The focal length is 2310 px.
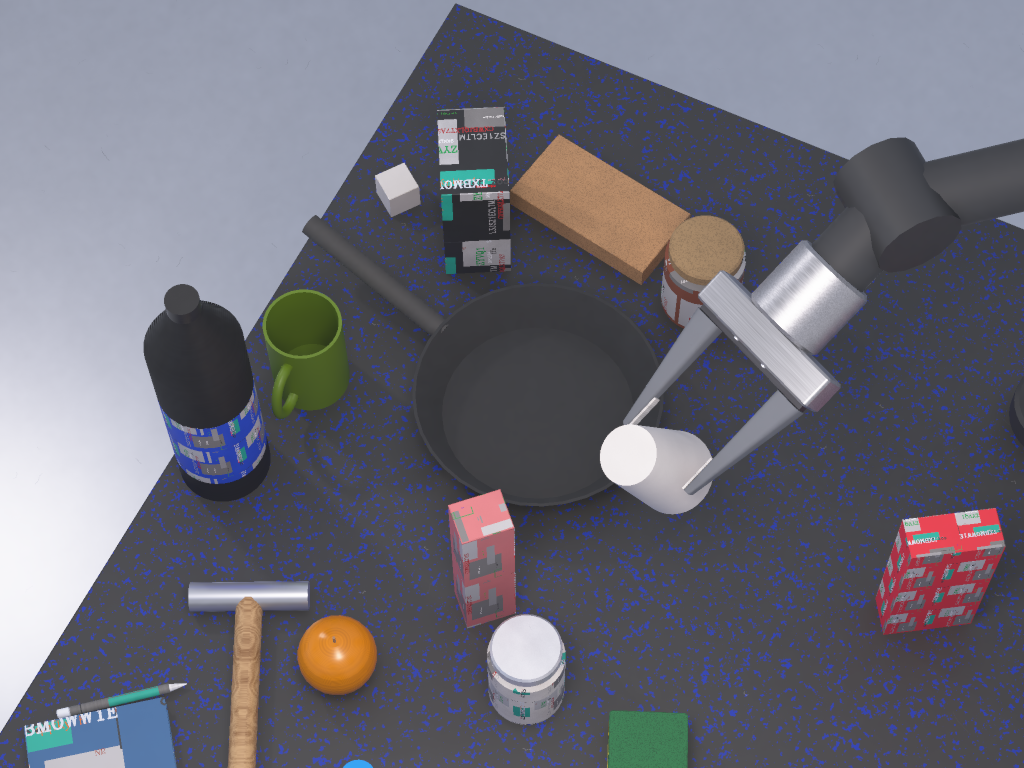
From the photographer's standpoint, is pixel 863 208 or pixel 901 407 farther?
pixel 901 407

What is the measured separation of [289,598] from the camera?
6.980 feet

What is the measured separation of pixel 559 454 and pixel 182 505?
363mm

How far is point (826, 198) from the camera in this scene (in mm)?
2353

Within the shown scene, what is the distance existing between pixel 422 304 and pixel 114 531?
0.838 m

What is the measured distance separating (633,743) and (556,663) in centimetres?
10.9

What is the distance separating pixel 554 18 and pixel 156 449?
0.856m

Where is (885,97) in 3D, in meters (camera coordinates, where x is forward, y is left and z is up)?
(3.221, -0.521, 0.400)

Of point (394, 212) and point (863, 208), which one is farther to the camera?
point (394, 212)

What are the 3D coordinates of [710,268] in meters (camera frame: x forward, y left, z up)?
(2.194, -0.189, 0.110)

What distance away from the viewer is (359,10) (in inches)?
129.81

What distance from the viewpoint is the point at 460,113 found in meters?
2.227

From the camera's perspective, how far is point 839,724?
2093 mm

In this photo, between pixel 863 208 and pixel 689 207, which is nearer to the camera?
pixel 863 208

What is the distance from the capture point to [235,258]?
3107mm

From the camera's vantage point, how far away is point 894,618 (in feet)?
6.882

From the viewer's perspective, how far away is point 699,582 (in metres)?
2.158
